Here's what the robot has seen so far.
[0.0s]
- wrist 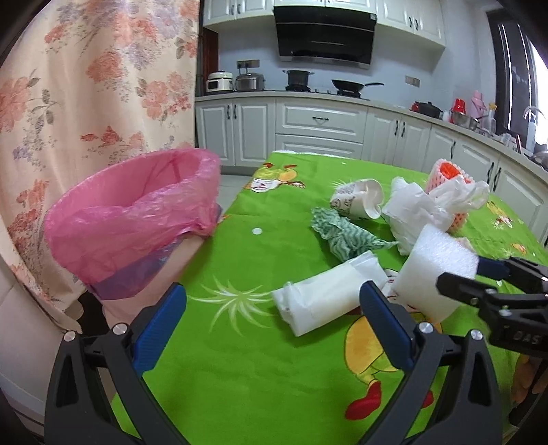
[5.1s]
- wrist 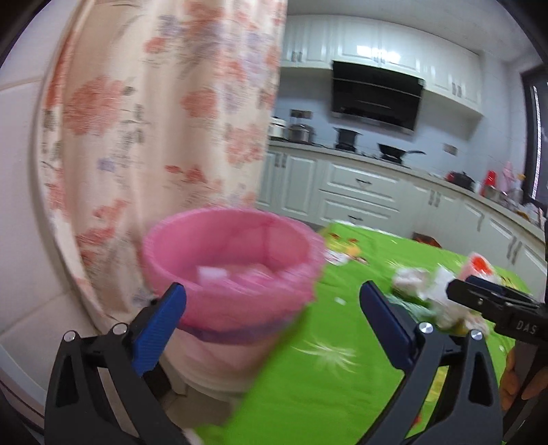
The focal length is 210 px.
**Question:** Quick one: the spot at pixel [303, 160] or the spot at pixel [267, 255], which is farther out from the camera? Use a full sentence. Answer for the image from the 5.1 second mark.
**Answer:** Checking the spot at pixel [267, 255] against the spot at pixel [303, 160], the farther from the camera turns out to be the spot at pixel [303, 160].

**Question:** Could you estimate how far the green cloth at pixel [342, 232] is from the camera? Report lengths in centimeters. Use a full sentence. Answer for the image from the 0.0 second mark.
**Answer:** The depth of the green cloth at pixel [342, 232] is 20.3 cm.

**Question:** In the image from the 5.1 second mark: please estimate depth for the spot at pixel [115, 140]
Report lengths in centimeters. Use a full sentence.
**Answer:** Measured from the camera, the spot at pixel [115, 140] is 23.5 cm away.

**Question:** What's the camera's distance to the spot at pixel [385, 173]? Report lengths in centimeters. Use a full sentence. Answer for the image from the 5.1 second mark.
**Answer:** The distance between the lens and the spot at pixel [385, 173] is 153.3 cm.

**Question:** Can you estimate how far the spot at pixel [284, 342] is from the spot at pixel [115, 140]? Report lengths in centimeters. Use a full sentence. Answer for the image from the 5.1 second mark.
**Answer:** The 3D distance between the spot at pixel [115, 140] and the spot at pixel [284, 342] comes to 36.8 cm.

